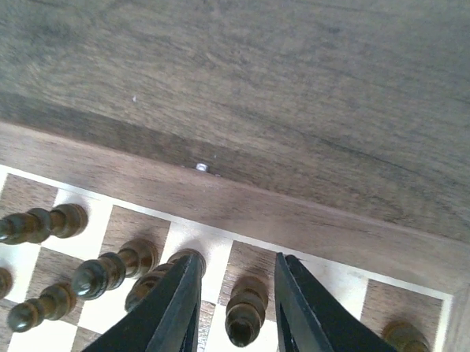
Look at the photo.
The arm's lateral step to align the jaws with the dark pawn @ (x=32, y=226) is 0.080 m left.
